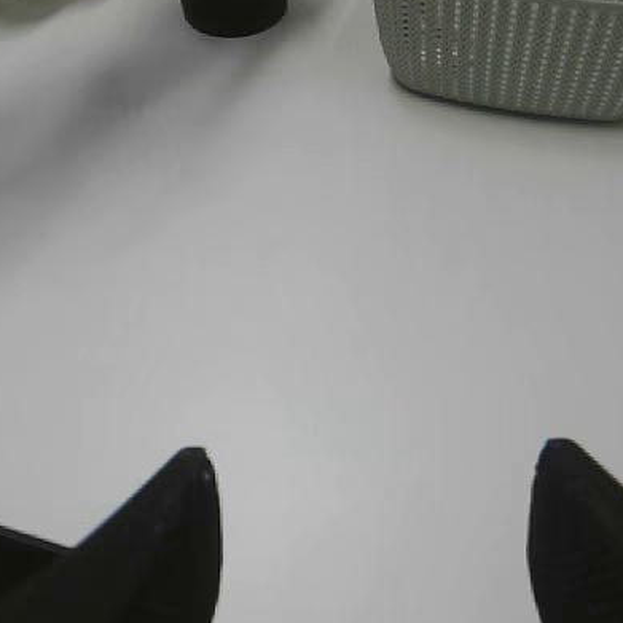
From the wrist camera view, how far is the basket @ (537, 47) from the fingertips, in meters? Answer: about 0.408 meters
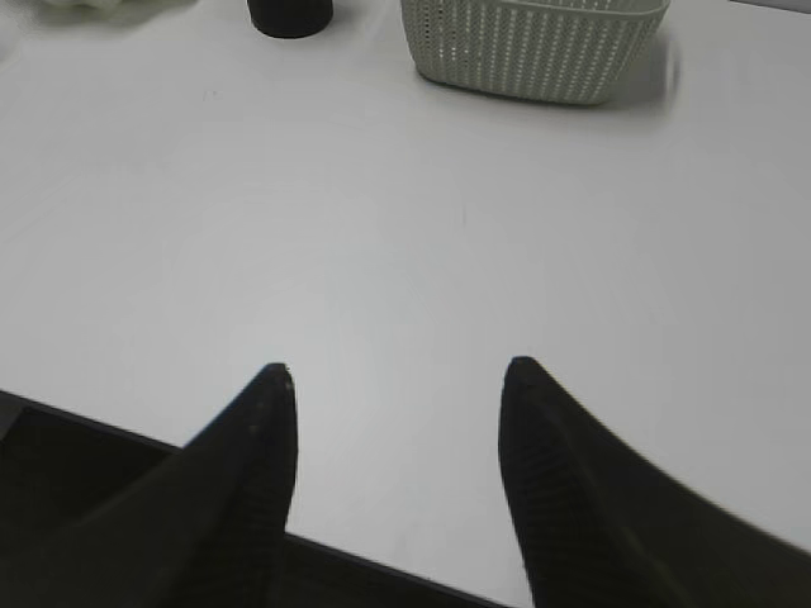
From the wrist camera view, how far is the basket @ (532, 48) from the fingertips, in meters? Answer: about 0.410 meters
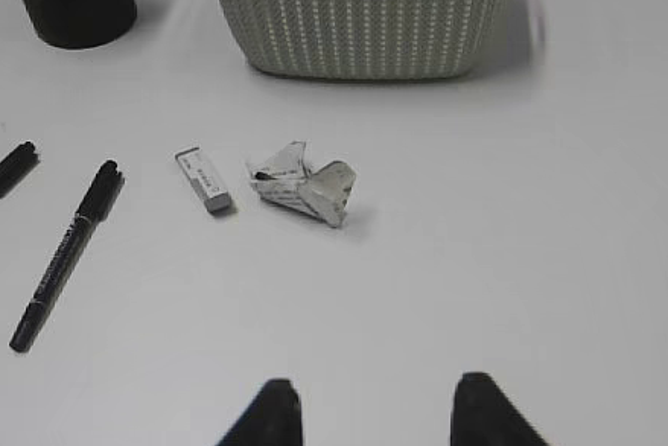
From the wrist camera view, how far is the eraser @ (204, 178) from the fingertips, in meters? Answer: about 0.369 meters
